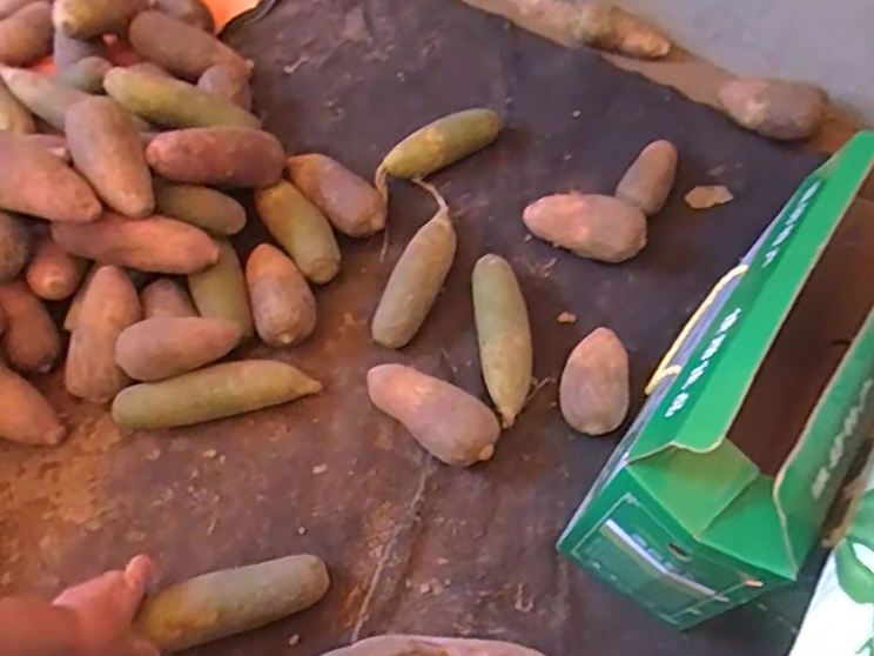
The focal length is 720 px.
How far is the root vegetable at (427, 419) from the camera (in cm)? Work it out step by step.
Endpoints: (366, 374), (493, 451)
Physical size: about 16.1 cm
Apparent size = sqrt((493 - 366)^2 + (451 - 374)^2) = 149 px
Depth = focal length * physical size / apparent size = 720 * 16.1 / 149 = 77.8 cm
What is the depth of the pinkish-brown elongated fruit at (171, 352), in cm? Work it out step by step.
Endpoints: (114, 360), (239, 326)
Physical size: about 13.6 cm
Apparent size = sqrt((239 - 114)^2 + (360 - 326)^2) = 130 px
Depth = focal length * physical size / apparent size = 720 * 13.6 / 130 = 75.3 cm
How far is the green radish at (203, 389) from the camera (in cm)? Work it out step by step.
Endpoints: (113, 419), (310, 377)
Physical size: about 22.0 cm
Apparent size = sqrt((310 - 113)^2 + (419 - 377)^2) = 201 px
Depth = focal length * physical size / apparent size = 720 * 22.0 / 201 = 78.8 cm
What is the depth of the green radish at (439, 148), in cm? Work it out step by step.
Endpoints: (380, 171), (497, 113)
Physical size: about 17.7 cm
Apparent size = sqrt((497 - 380)^2 + (171 - 113)^2) = 131 px
Depth = focal length * physical size / apparent size = 720 * 17.7 / 131 = 97.3 cm
